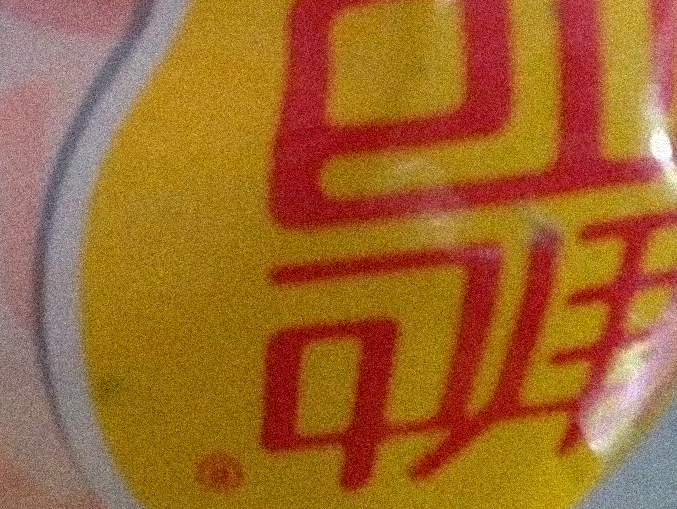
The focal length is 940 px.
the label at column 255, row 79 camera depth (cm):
4.9
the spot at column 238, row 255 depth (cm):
5.1
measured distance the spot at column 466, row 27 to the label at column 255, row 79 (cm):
1.2
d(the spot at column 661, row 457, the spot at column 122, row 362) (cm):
58.5
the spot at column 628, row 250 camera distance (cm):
5.7
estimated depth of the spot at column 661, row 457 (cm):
59.1
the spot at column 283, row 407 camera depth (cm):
5.4
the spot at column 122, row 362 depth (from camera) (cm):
5.2
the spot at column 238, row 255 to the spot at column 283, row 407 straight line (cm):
1.0
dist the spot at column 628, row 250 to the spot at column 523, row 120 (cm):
1.1
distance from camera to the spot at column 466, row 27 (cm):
5.1
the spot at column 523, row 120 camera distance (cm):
5.2
